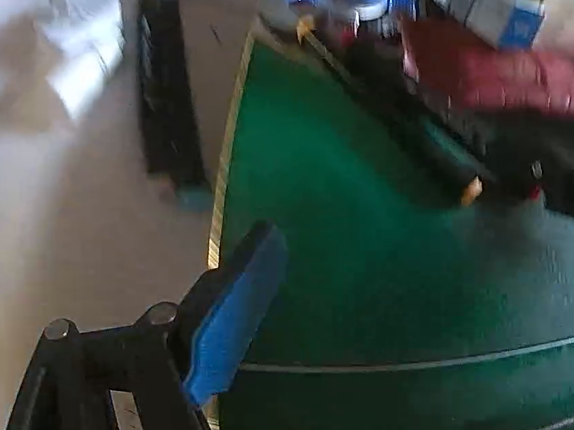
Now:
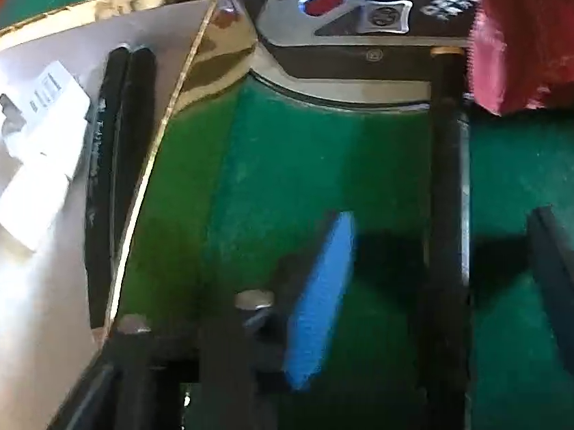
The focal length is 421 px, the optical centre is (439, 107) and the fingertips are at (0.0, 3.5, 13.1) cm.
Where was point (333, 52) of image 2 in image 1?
[311, 39]
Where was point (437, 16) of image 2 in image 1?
[376, 35]
